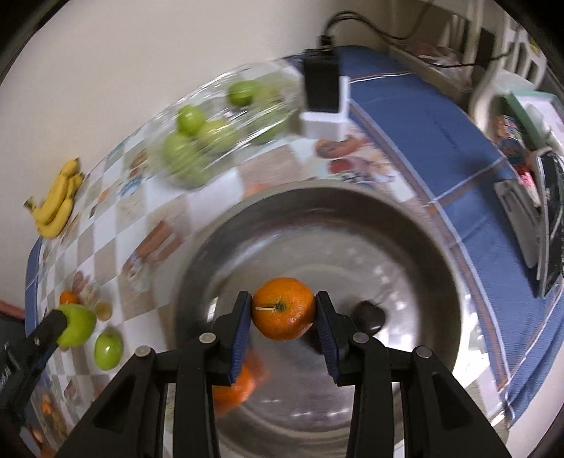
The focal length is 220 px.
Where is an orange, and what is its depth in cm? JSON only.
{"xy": [282, 312], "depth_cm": 10.6}
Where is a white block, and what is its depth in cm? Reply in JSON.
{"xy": [318, 124], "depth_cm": 20.3}
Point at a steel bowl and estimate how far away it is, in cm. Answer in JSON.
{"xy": [343, 239], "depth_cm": 17.6}
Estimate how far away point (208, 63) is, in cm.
28.6
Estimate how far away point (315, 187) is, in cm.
16.6
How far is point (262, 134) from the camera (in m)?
0.21
